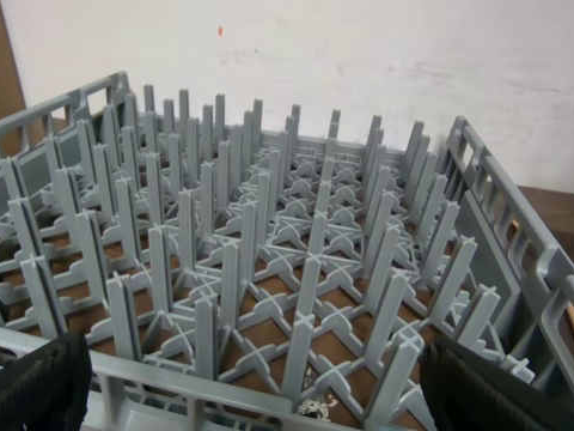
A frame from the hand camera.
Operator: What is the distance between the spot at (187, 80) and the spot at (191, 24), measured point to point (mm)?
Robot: approx 78 millimeters
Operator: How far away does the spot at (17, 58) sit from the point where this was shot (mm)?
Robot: About 589 millimeters from the camera.
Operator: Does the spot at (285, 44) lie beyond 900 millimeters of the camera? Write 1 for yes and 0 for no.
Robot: 0
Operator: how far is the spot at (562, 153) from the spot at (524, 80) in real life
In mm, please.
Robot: Roughly 123 millimeters in a straight line.
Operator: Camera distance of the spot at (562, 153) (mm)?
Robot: Depth: 569 millimeters.
